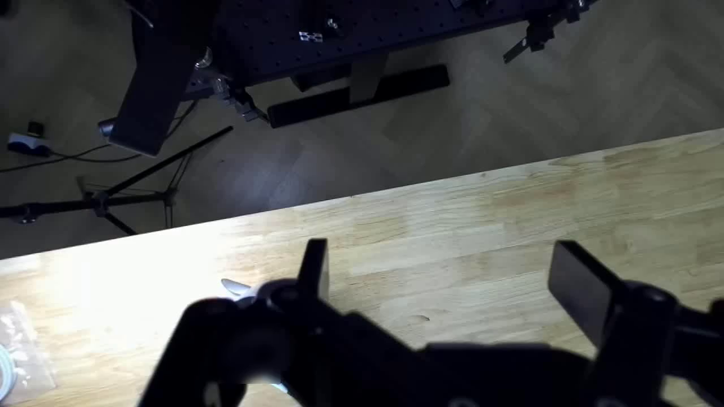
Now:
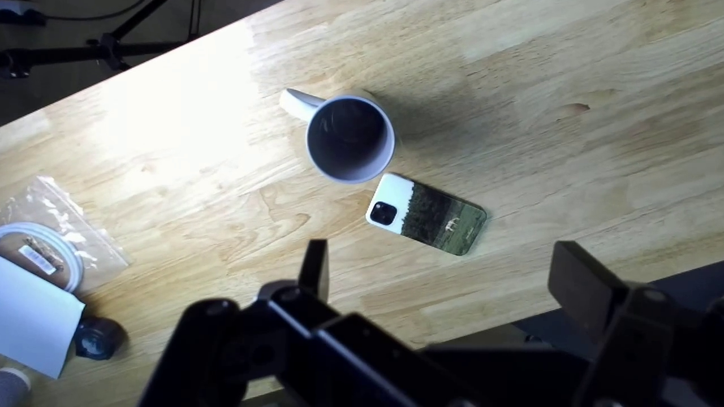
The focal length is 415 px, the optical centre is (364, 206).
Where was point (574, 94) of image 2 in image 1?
[420, 309]
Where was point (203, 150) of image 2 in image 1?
[151, 303]
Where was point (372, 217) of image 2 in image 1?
hidden
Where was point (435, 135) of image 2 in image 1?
hidden
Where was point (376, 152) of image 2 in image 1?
hidden
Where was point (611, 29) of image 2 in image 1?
[443, 272]
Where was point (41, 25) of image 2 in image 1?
[44, 157]
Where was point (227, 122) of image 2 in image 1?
[175, 286]
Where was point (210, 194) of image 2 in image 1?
[146, 337]
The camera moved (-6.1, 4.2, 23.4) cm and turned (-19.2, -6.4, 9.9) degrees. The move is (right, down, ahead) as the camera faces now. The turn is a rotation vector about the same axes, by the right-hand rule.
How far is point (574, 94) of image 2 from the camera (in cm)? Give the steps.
Match in image 1: (420, 309)
Lens distortion: small
Corrected for the turn = (420, 309) rotated by (19.2, 6.4, -9.9) degrees = (472, 154)
Shift in x = 472 - 574 = -102 px
Pixels from centre = 472 - 364 = 108 px
Depth = (focal length * move right - pixels from centre * move ahead) / shift = (415 * (-6.1) - 108 * 23.4) / (-102) = (-2531.5 - 2527.2) / (-102) = -5058.7 / (-102) = 49.6 cm
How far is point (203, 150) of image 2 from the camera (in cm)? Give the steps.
Match in image 1: (151, 303)
Lens distortion: small
Corrected for the turn = (151, 303) rotated by (19.2, 6.4, -9.9) degrees = (219, 190)
Shift in y = 190 - 150 = 40 px
Pixels from centre = 190 - 206 = -16 px
Depth = (focal length * move down - pixels from centre * move ahead) / shift = (415 * 4.2 - (-16) * 23.4) / 40 = (1743 - (-374.4)) / 40 = 2117.4 / 40 = 52.9 cm
